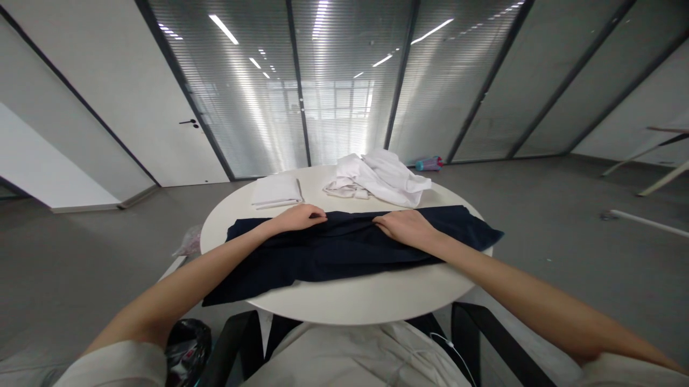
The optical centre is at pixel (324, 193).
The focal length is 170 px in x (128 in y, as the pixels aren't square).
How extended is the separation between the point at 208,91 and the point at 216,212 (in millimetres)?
2020

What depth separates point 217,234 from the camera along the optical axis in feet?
1.444

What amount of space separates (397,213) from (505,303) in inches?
8.37

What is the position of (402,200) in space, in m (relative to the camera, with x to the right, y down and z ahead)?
(0.234, 0.026, 0.511)

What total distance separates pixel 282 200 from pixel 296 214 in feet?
0.712

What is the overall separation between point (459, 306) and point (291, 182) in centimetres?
66.5

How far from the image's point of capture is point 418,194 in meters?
0.502

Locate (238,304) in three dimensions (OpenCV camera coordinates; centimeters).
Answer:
(-19.5, 33.2, 38.6)

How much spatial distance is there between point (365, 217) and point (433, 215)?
171 mm

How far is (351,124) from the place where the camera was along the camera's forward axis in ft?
21.919

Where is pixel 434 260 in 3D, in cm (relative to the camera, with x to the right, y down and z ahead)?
(19.8, 15.9, 30.7)

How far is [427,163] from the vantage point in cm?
244.5

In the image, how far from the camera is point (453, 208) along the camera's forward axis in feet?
1.565

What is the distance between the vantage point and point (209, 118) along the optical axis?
1.888 m

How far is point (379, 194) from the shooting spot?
537mm

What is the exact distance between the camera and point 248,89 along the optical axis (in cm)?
314.5

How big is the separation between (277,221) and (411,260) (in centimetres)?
26.6

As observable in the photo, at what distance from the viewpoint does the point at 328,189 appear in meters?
0.600
